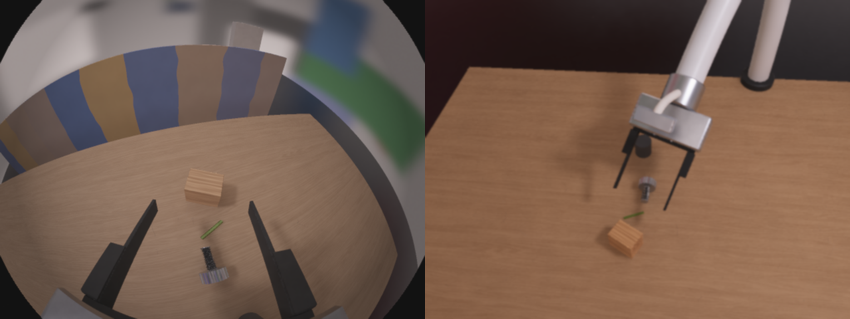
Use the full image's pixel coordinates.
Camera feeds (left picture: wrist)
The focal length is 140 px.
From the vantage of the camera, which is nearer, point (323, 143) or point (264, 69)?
point (323, 143)

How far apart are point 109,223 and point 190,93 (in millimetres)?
533

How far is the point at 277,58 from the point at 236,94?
0.908ft

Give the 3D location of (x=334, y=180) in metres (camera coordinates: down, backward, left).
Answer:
(0.057, -0.294, -0.335)

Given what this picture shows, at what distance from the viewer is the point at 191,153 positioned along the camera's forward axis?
0.31m

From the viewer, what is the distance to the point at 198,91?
55.5 centimetres

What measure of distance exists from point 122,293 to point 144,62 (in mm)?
606

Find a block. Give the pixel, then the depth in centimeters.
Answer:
[203,187], 20.7 centimeters

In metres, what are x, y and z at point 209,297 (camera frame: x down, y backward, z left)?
(0.198, -0.140, 0.004)

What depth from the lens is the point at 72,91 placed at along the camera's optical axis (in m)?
0.32

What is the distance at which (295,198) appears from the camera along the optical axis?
256mm

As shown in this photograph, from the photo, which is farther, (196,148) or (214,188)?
(196,148)

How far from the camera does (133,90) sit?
0.44 meters

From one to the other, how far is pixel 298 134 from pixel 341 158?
186 millimetres

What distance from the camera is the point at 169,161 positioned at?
0.29 metres

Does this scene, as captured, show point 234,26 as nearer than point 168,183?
No

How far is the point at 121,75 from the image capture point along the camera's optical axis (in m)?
0.38

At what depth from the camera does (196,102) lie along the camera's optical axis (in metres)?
0.59

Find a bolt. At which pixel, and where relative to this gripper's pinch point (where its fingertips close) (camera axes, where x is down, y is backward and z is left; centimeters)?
[210, 267], offset (9.2, -0.9, -0.9)
